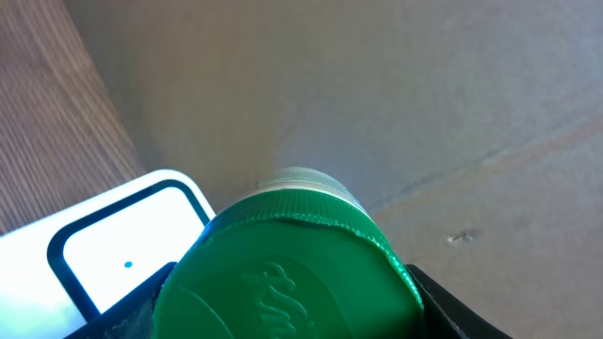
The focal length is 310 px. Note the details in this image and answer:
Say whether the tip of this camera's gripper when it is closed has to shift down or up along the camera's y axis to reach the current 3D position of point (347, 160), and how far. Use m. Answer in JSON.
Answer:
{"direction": "up", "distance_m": 0.041}

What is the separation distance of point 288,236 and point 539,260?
0.208 m

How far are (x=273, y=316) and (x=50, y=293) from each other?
0.430 feet

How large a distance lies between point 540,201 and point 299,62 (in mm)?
195

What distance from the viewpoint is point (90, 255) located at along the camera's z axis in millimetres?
154

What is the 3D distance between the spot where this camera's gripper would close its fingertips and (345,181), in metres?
0.154

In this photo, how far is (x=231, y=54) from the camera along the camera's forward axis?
0.891 ft

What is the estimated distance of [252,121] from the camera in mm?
270

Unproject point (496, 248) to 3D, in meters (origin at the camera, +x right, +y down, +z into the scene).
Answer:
(0.134, 0.054, 0.206)

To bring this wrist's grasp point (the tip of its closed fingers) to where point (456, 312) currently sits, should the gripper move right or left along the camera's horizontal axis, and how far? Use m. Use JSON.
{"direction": "right", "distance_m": 0.034}

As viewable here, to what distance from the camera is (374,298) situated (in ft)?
0.235

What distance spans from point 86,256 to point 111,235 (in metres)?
0.015

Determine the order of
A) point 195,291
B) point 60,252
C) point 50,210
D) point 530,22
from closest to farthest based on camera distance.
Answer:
point 195,291 < point 60,252 < point 530,22 < point 50,210

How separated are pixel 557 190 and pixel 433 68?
0.357ft

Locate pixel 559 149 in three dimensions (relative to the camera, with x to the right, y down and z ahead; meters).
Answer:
(0.160, -0.012, 0.186)

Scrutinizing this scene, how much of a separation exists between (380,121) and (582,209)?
13.5 centimetres

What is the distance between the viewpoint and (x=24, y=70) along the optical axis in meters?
0.241

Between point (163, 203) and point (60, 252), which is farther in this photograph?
point (163, 203)

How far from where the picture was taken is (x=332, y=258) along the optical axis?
7.0cm

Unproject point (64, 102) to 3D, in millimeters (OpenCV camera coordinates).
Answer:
(-198, -56, 256)

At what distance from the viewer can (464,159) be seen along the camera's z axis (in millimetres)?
206

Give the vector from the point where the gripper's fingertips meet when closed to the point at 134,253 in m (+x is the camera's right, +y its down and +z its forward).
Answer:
(-0.091, 0.012, 0.073)

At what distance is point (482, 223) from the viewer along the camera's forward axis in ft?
0.679

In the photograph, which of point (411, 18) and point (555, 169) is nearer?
point (555, 169)

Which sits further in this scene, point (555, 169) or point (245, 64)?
point (245, 64)

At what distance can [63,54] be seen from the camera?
27.7 centimetres

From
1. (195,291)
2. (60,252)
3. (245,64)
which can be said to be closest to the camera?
(195,291)
